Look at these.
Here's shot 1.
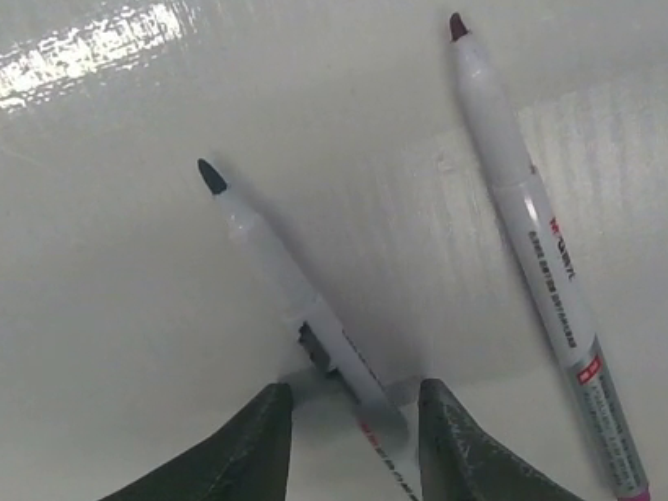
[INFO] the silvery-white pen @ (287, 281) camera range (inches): 5.4
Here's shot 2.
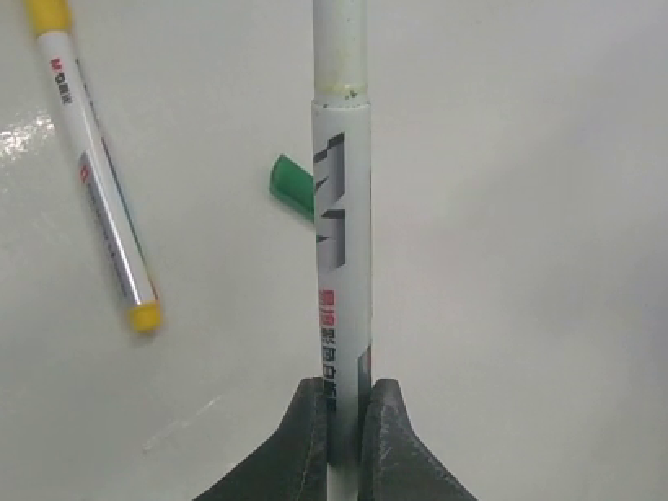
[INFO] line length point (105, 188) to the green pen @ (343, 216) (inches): 4.9
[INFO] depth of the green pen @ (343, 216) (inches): 4.3
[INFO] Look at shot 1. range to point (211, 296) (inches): 5.5
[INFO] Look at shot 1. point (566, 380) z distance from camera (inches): 5.9
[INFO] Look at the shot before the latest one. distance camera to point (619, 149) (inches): 5.1
